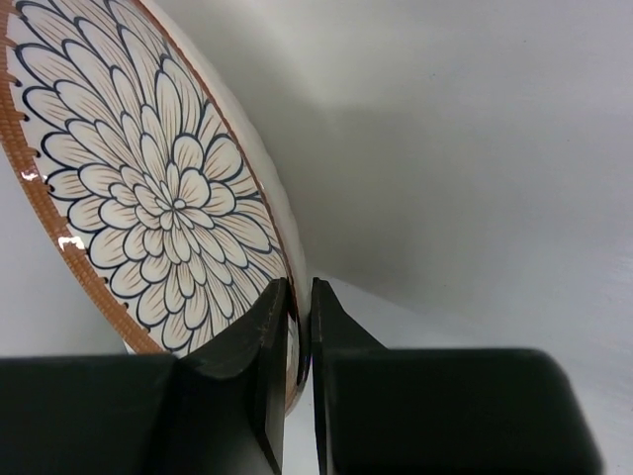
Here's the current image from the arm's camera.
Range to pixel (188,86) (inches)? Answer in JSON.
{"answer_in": 5.6}

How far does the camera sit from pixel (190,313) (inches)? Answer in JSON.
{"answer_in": 7.8}

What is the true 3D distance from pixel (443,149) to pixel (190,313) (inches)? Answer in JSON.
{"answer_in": 5.9}

